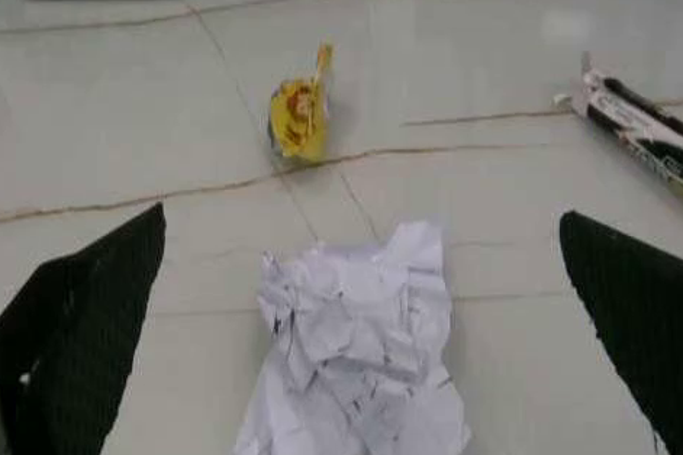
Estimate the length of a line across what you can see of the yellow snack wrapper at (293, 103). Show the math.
Real size ≈ 4.7 cm
Endpoints: (270, 102), (325, 105)
Apparent size = sqrt((325 - 270)^2 + (105 - 102)^2) = 55 px
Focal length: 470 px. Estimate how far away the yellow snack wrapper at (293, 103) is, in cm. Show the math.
Depth = focal length * real size / apparent size = 470 * 4.7 / 55 = 40.2 cm
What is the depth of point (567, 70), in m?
0.416
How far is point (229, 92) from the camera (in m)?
0.490
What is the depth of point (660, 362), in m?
0.085
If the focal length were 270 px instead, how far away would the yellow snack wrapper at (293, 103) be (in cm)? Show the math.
Depth = focal length * real size / apparent size = 270 * 4.7 / 55 = 23.1 cm
